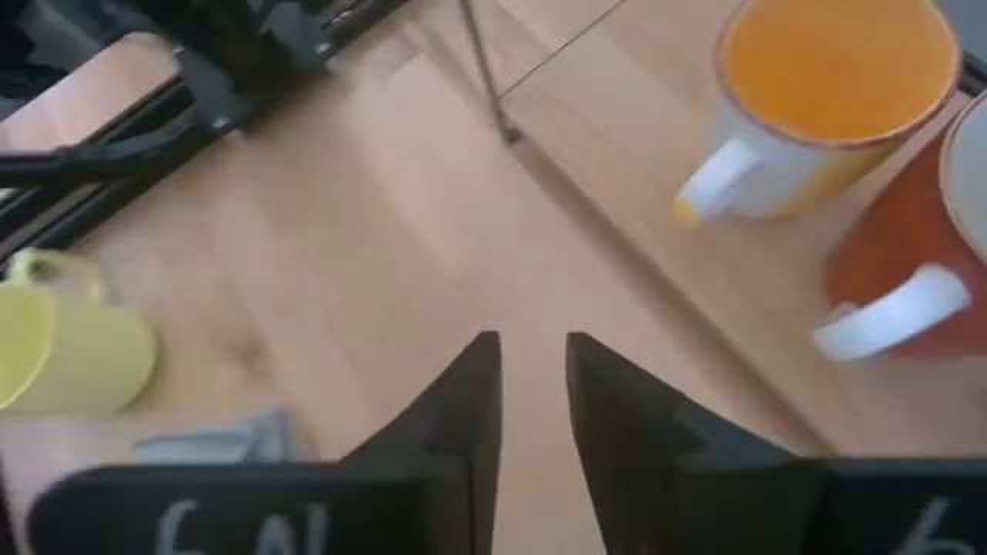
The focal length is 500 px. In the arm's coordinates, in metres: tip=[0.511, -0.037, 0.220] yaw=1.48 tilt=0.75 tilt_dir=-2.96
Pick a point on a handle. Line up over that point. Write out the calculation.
Handle: at (930, 298)
Spot straight below the gripper: (592, 428)
Gap right in the image ≈ 0.122 m
Gap up in the image ≈ 0.031 m
Image right, in the arm's axes = (cos(yaw), sin(yaw)) = (cos(1.48), sin(1.48)) = (0.091, 0.996)
Image up, in the arm's axes = (-sin(yaw), cos(yaw)) = (-0.996, 0.091)
Move = gap right · image right + gap up · image up = 0.122 · (0.091, 0.996) + 0.031 · (-0.996, 0.091) = (-0.020, 0.124) m
Goal = tip + move = (0.511, -0.037) + (-0.020, 0.124) = (0.491, 0.087) m
Distance to move = √((-0.020)² + 0.124²) = 0.126 m
Lined up to begin with (within 0.02 m)? 0.126 ≥ 0.02, so no
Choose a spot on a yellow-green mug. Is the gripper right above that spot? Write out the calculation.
Yellow-green mug: at (77, 341)
Spot straight below the gripper: (592, 428)
Gap right in the image ≈ -0.323 m
Gap up in the image ≈ 0.052 m
Image right, in the arm's axes = (cos(yaw), sin(yaw)) = (cos(1.48), sin(1.48)) = (0.091, 0.996)
Image up, in the arm's axes = (-sin(yaw), cos(yaw)) = (-0.996, 0.091)
Move = gap right · image right + gap up · image up = -0.323 · (0.091, 0.996) + 0.052 · (-0.996, 0.091) = (-0.081, -0.317) m
Goal = tip + move = (0.511, -0.037) + (-0.081, -0.317) = (0.430, -0.354) m
Distance to move = √((-0.081)² + (-0.317)²) = 0.327 m
Lined up (within 0.02 m)? 0.327 ≥ 0.02, so no
